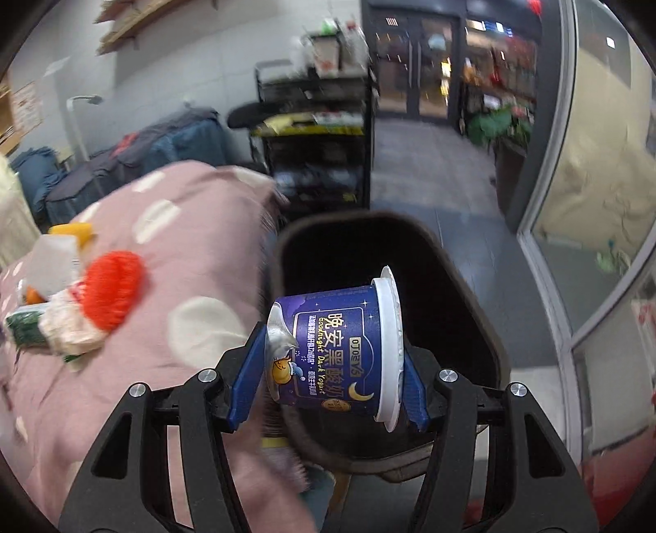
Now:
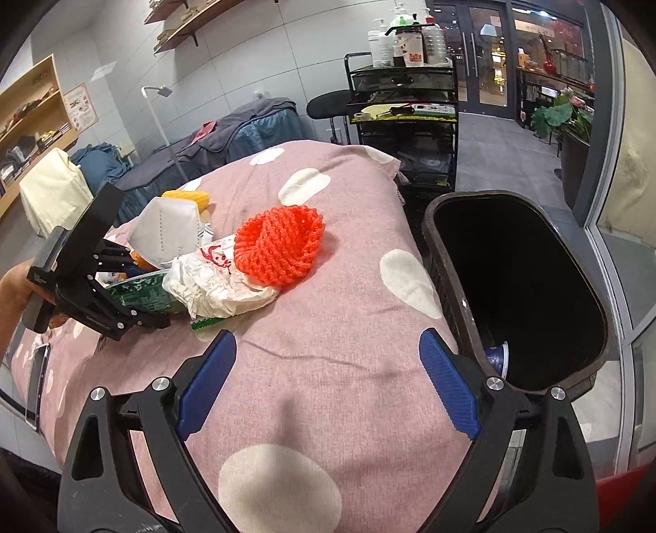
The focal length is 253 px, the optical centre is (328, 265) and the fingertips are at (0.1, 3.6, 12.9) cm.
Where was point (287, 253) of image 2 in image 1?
[102, 302]
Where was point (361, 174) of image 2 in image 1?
[212, 205]
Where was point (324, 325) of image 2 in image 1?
[118, 373]
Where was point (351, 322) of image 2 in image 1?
[135, 373]
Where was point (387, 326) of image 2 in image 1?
[161, 381]
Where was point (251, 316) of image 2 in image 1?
[92, 354]
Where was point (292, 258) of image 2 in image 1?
[107, 306]
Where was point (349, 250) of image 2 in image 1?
[157, 297]
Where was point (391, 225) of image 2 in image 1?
[208, 267]
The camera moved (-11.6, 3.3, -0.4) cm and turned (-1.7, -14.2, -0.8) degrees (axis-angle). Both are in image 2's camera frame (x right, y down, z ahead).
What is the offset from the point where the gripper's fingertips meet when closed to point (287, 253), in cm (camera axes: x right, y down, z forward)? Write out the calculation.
Same point in image 1: (102, 302)
Lens distortion: too large to triangulate
Estimated depth ≈ 20.3 cm
Right of the camera = (x - centre x) · depth / focal length = (287 - 328) · 20.3 / 253 = -3.3 cm
Down from the camera = (y - centre y) · depth / focal length = (253 - 265) · 20.3 / 253 = -1.0 cm
Offset = (right, down, depth) - fingertips = (-3.3, -1.0, 20.3) - (0.1, 3.6, 12.9) = (-3.4, -4.6, 7.4) cm
Between the fingers? no
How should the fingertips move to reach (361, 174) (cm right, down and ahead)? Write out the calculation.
Same point in image 1: (212, 205)
Lens distortion: too large to triangulate
Estimated depth ≈ 31.4 cm
Right of the camera ≈ 4.3 cm
Down from the camera ≈ -11.9 cm
Offset = (right, down, depth) - fingertips = (4.3, -11.9, 31.4) - (0.1, 3.6, 12.9) = (4.2, -15.5, 18.5) cm
Between the fingers? no
